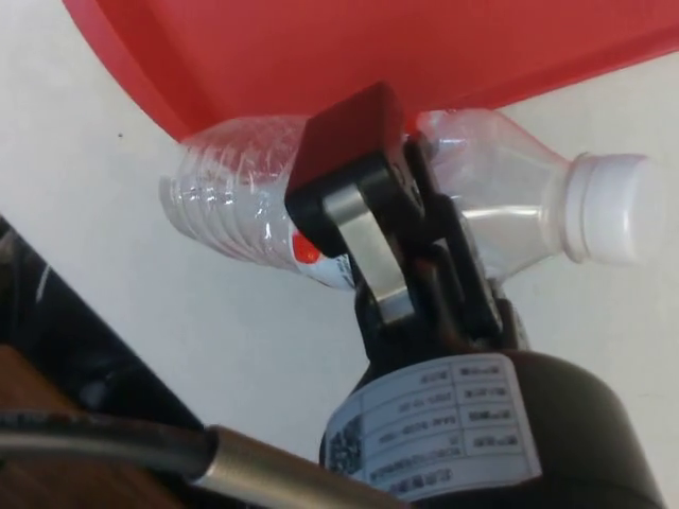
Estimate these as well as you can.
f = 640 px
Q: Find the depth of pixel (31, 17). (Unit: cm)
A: approx. 42.8 cm
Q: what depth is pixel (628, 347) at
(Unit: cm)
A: approx. 53.2 cm
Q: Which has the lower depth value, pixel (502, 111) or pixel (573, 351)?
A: pixel (502, 111)
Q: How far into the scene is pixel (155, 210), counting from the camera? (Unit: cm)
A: approx. 52.0 cm
